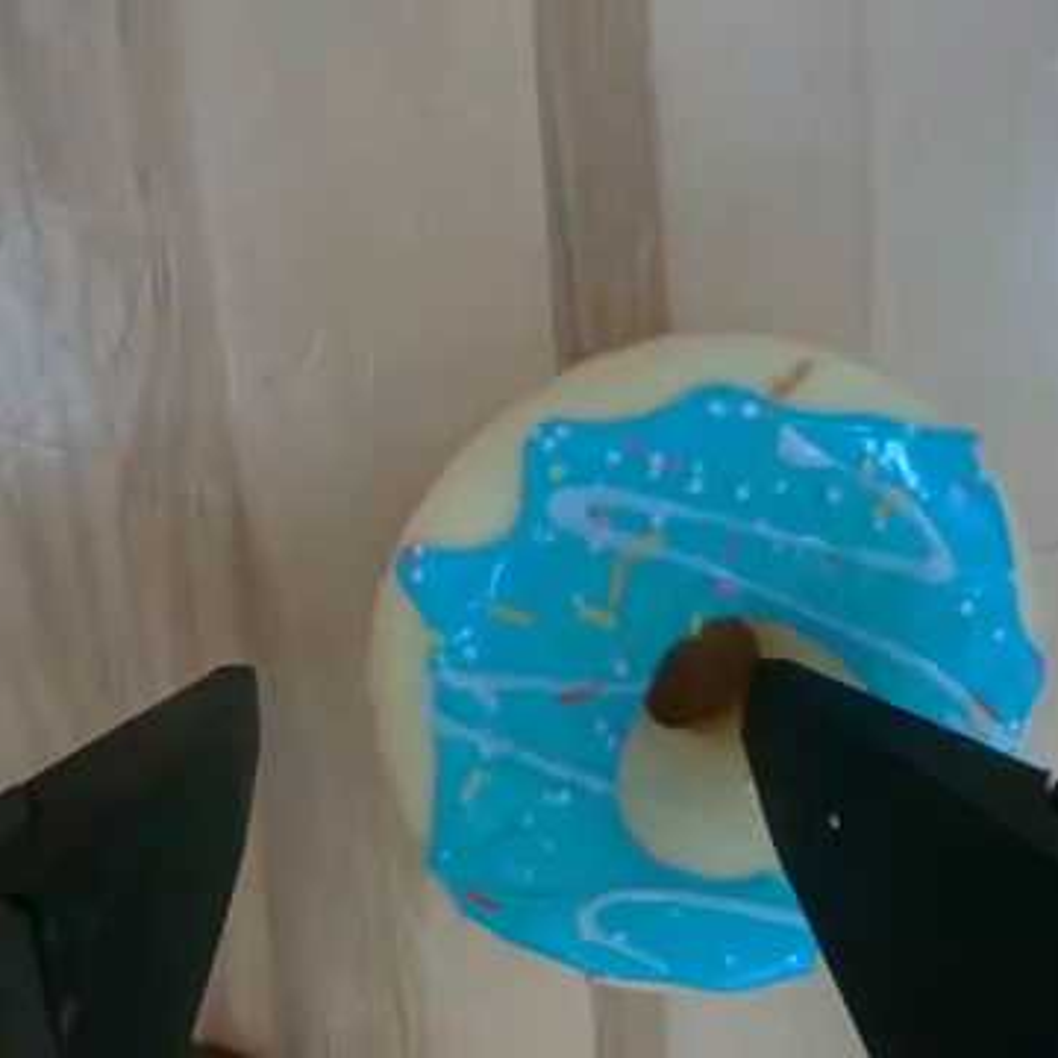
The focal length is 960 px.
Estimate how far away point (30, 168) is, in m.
0.12
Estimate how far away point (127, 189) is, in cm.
11.7
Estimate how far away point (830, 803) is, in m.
0.09
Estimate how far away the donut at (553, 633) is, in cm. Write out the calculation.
True size ≈ 7.7 cm
Edges: (454, 900), (923, 405)
Size in pixels = √((923 − 454)² + (900 − 405)²) = 682 px
Distance = focal length × true size ÷ size in pixels = 960 × 7.7 ÷ 682 = 10.8 cm
